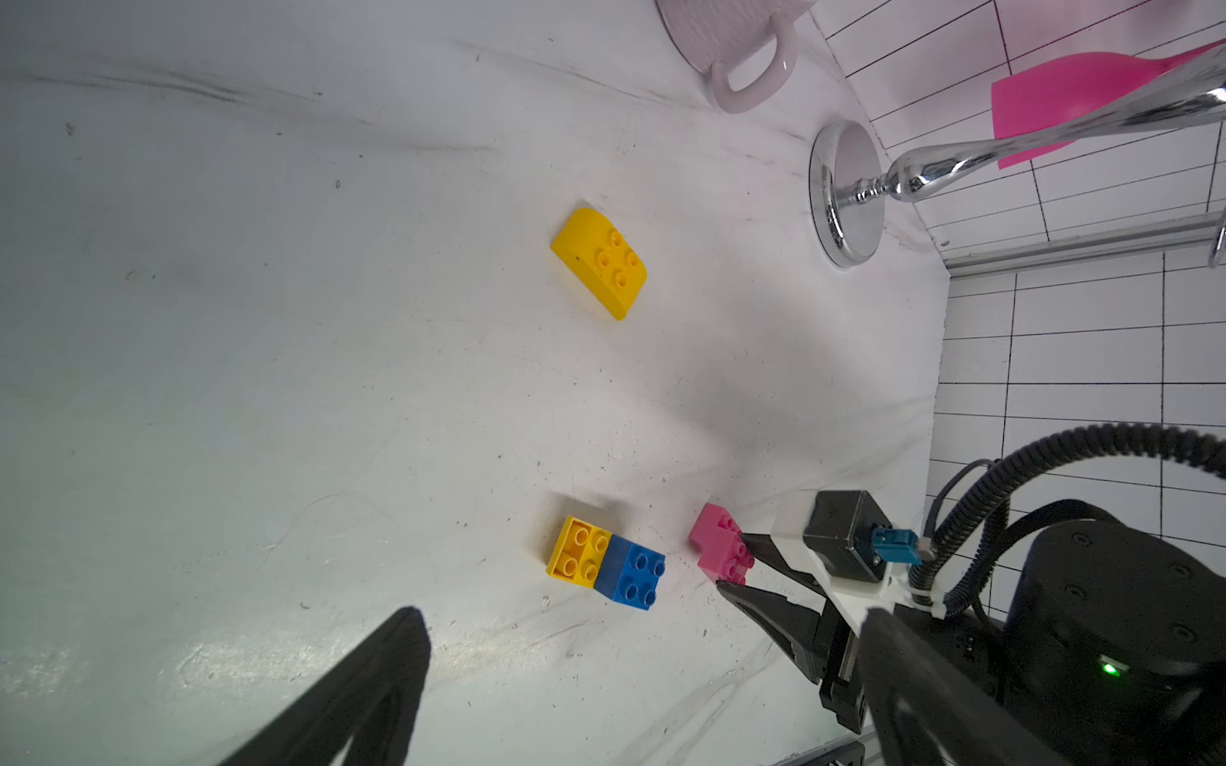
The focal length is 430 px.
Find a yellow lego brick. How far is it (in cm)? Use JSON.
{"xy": [589, 246], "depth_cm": 25.8}
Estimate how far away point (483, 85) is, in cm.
22.9
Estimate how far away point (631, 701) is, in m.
0.310
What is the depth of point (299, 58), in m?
0.178
